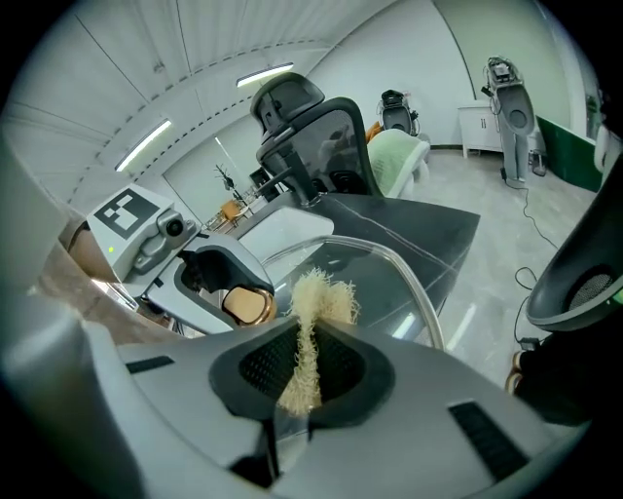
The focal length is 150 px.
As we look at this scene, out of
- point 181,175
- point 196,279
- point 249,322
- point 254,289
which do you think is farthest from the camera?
point 181,175

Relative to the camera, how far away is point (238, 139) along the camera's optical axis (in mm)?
3140

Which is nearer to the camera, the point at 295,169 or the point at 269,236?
the point at 295,169

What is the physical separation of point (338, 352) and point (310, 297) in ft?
0.131

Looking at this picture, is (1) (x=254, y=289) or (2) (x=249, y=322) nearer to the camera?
(2) (x=249, y=322)

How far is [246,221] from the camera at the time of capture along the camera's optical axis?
723 millimetres

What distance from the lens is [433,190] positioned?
1267 mm

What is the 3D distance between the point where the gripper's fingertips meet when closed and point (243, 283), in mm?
77

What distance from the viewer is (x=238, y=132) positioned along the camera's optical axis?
120.05 inches

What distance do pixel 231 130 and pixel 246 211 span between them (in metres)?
2.254

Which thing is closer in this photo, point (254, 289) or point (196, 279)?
point (254, 289)

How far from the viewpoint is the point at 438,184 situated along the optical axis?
50.68 inches

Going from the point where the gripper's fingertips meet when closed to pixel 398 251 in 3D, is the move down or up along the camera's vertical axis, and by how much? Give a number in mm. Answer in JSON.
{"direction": "up", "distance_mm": 45}

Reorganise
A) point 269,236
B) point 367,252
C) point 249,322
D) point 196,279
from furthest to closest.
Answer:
point 269,236
point 367,252
point 196,279
point 249,322

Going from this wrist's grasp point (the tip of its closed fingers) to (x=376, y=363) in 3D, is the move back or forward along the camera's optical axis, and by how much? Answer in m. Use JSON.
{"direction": "back", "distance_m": 0.057}

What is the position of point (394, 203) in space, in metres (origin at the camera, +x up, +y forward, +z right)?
(0.076, 0.237, 0.149)

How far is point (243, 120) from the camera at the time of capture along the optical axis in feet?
9.770

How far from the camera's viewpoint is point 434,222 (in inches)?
6.53

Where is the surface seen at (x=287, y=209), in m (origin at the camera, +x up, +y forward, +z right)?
(0.138, 0.541, -0.090)

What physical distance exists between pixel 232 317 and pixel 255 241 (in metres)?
0.499

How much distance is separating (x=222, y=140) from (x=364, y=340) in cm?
461.5

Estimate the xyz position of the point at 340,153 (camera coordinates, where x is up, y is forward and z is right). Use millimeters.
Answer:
(368, 527, 115)

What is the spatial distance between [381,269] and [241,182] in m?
4.316

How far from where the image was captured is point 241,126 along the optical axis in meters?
3.027

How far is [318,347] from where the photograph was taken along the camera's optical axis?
0.094m

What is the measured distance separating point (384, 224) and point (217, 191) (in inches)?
167.34

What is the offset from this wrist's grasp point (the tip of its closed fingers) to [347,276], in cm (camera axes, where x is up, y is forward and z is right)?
(1.4, 7.3, 5.2)
